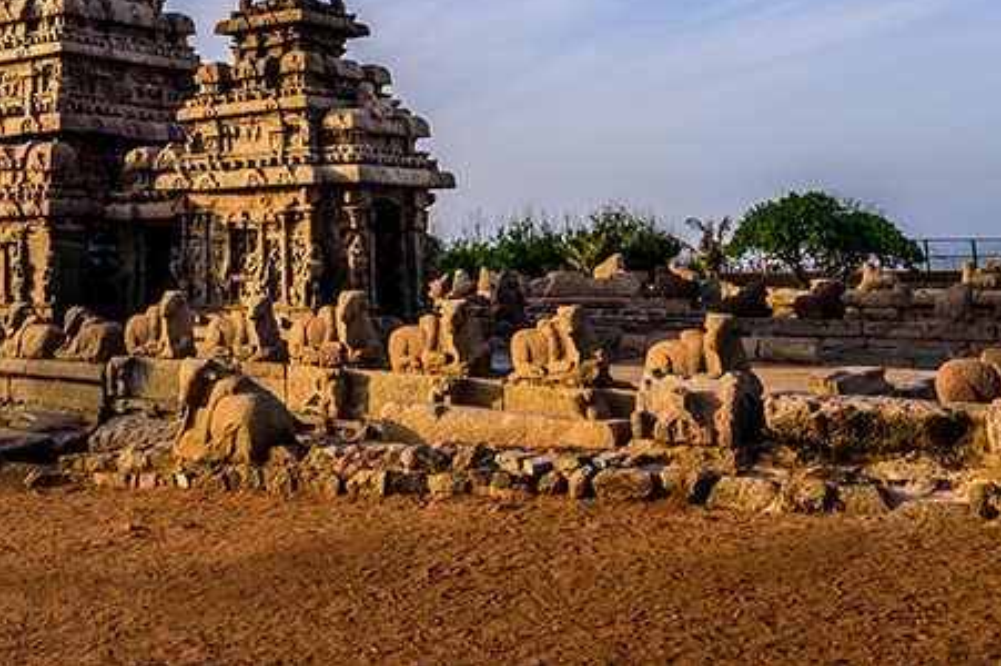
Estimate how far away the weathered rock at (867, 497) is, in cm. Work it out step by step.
Edge pixels: (838, 500), (888, 500)
Actual size ≈ 25.9 cm
Size in pixels = 888 − 838 = 50 px
Focal length ≈ 1160 px
Depth = focal length × actual size ÷ size in pixels = 1160 × 25.9 ÷ 50 = 600.9 cm
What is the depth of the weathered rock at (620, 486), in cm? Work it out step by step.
Edge pixels: (591, 485), (658, 483)
Actual size ≈ 38.5 cm
Size in pixels = √((658 − 591)² + (485 − 483)²) = 67 px
Depth = focal length × actual size ÷ size in pixels = 1160 × 38.5 ÷ 67 = 666.6 cm
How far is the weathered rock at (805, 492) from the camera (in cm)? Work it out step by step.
Edge pixels: (779, 493), (837, 495)
Actual size ≈ 30.9 cm
Size in pixels = √((837 − 779)² + (495 − 493)²) = 58 px
Depth = focal length × actual size ÷ size in pixels = 1160 × 30.9 ÷ 58 = 618.0 cm
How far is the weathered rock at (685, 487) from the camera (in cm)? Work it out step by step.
Edge pixels: (658, 474), (718, 477)
Actual size ≈ 34.2 cm
Size in pixels = √((718 − 658)² + (477 − 474)²) = 60 px
Depth = focal length × actual size ÷ size in pixels = 1160 × 34.2 ÷ 60 = 661.2 cm
